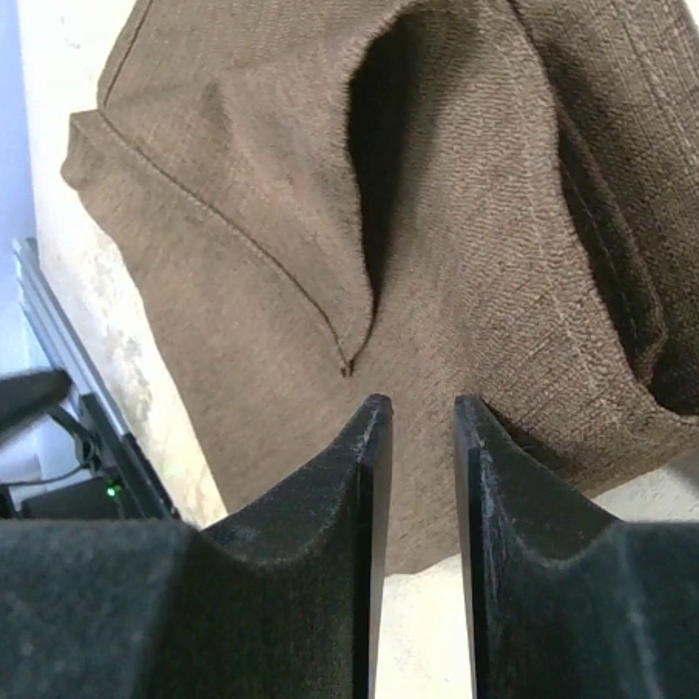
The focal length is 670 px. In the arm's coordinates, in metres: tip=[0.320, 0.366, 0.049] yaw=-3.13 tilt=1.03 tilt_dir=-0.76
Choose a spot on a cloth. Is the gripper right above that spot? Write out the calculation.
Cloth: pixel (409, 170)
Where the gripper would land: (525, 378)
Gap right in the picture: about -0.026 m
Gap up in the picture: about 0.051 m
Picture right, in the arm's axes = (cos(yaw), sin(yaw)) = (cos(-3.13), sin(-3.13)) = (-1.000, -0.012)
Picture up, in the arm's axes = (-sin(yaw), cos(yaw)) = (0.012, -1.000)
Move = gap right * picture right + gap up * picture up = -0.026 * (-1.000, -0.012) + 0.051 * (0.012, -1.000) = (0.027, -0.051) m
Goal = tip + move = (0.320, 0.366) + (0.027, -0.051) = (0.347, 0.315) m
Length of the move = sqrt(0.027^2 + (-0.051)^2) = 0.058 m
Lined up (within 0.02 m)? 0.058 >= 0.02, so no
